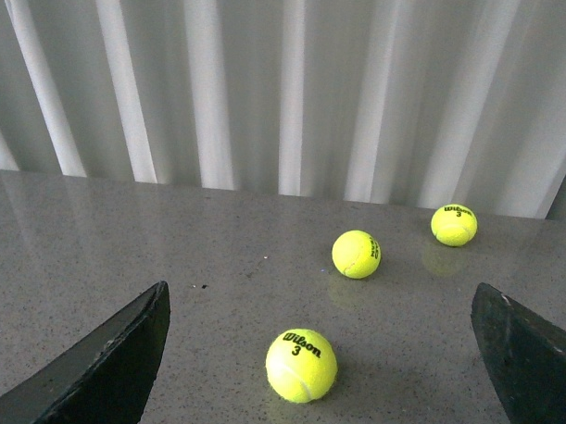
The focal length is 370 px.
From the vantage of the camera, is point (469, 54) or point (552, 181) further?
point (552, 181)

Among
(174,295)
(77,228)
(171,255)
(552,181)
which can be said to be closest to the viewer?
(174,295)

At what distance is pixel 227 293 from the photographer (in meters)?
0.48

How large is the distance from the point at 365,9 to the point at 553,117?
35.7cm

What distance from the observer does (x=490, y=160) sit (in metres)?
0.66

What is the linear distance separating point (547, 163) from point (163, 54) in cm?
69.2

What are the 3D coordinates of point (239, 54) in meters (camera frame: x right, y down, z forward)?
(-0.071, -0.259, 0.611)

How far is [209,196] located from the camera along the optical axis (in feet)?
2.33

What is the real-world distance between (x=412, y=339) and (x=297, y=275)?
17.0 cm

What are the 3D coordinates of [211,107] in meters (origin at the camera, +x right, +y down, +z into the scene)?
(-0.126, -0.183, 0.656)

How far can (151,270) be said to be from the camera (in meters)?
0.51

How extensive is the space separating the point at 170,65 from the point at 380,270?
49.1cm

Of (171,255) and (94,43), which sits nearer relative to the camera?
(171,255)

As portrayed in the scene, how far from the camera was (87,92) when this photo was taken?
685mm

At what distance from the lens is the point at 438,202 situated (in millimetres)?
697

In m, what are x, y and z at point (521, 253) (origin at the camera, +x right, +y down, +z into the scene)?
(0.387, 0.067, 0.593)

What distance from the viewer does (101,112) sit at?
70.3 cm

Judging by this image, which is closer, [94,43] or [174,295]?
[174,295]

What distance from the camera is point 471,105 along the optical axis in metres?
0.60

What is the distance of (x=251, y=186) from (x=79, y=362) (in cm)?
67.4

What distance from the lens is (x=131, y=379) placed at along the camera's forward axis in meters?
0.08

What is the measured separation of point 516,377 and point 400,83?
592 mm

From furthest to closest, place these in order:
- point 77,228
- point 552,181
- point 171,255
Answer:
point 552,181
point 77,228
point 171,255
